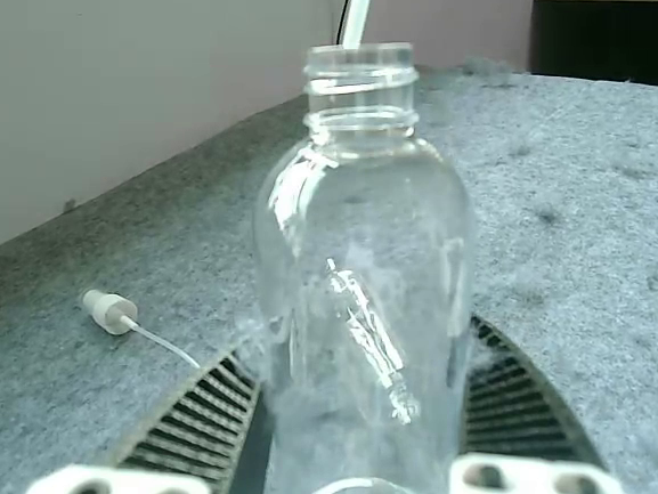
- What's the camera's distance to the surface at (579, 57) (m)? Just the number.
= 1.171
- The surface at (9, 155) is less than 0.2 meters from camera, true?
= No.
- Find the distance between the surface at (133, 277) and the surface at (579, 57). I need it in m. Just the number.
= 1.155
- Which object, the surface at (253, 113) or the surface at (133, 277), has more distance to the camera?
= surface at (253, 113)
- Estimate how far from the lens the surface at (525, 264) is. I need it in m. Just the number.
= 0.330
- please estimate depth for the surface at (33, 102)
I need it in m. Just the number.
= 0.429
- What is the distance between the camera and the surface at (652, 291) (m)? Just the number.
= 0.298
